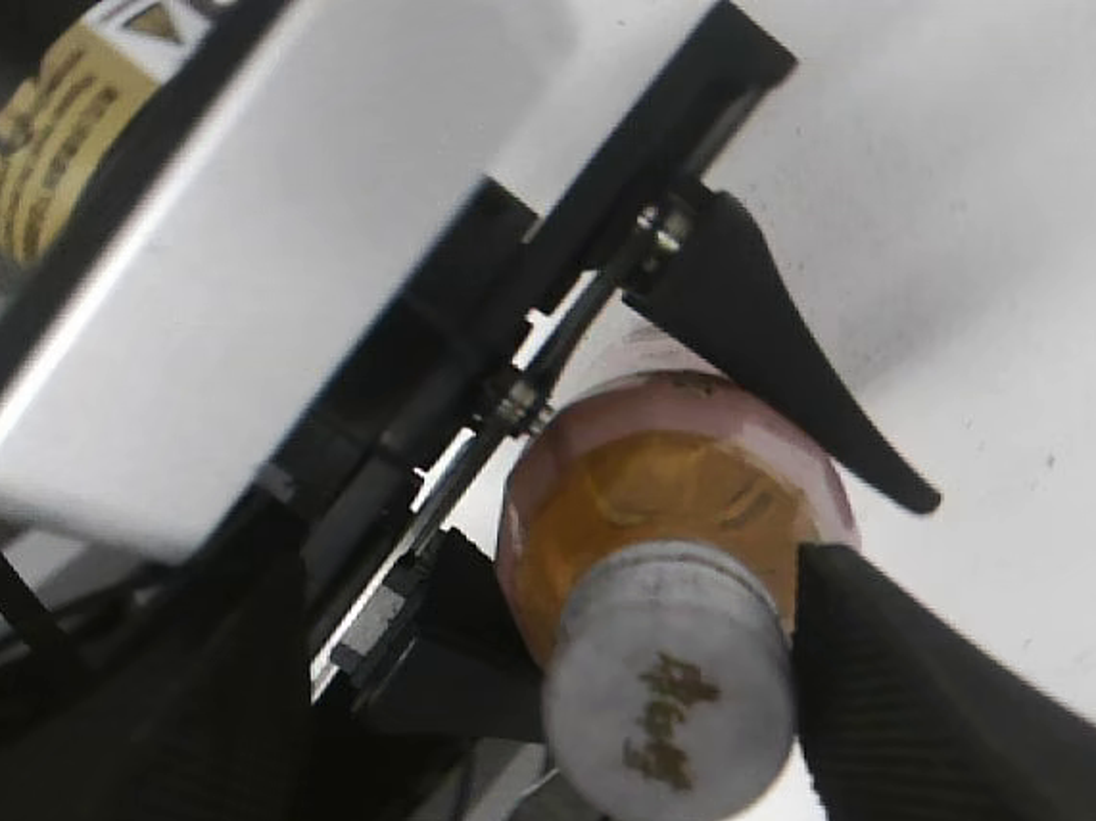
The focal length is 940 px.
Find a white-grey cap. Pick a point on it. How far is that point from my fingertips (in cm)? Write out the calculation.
Where the fingertips would meet: at (556, 622), depth: about 12.1 cm
White-grey cap: at (668, 699), depth: about 10.7 cm
Forward = object depth - fingertip depth = 10.7 - 12.1 = -1.4 cm
Right of the fingertips: about 1.3 cm
Down from the fingertips: about 0.6 cm
Distance = sqrt(forward^2 + right^2 + down^2) = sqrt((-1.4)^2 + 1.3^2 + 0.6^2) = 2.0 cm
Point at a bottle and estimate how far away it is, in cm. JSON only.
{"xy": [665, 503], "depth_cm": 14.0}
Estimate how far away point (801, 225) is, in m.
0.31
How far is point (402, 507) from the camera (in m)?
0.16
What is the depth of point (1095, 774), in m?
0.07
